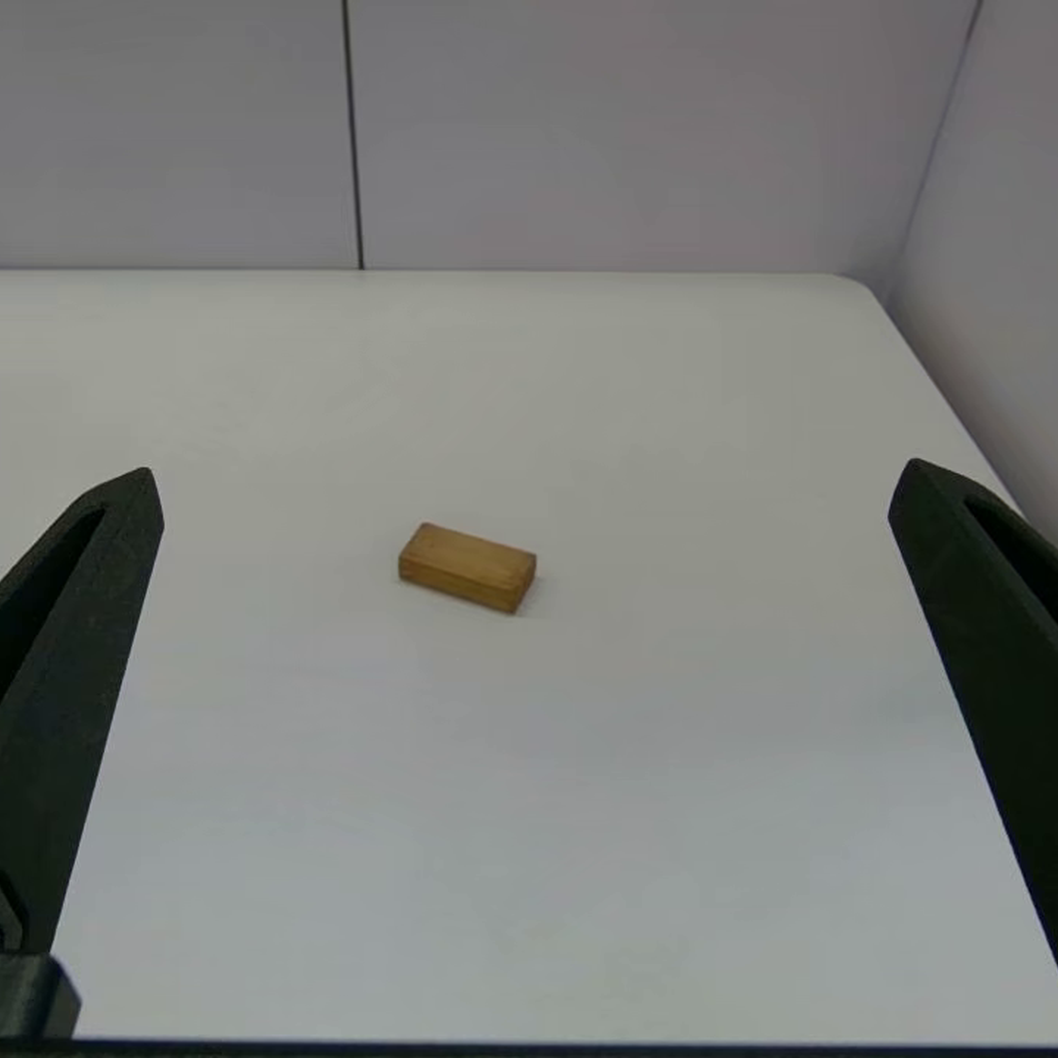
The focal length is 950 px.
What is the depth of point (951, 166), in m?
0.619
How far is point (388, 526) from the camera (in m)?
0.482
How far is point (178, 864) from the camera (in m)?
0.338
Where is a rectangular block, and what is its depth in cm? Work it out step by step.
Location: (468, 566)
Endpoints: (402, 548), (530, 587)
Span in the image = √((530 - 402)² + (587 - 548)²) = 134 px
True span ≈ 6.3 cm
Distance = focal length · true span / span in the image = 950 · 6.3 / 134 = 44.7 cm
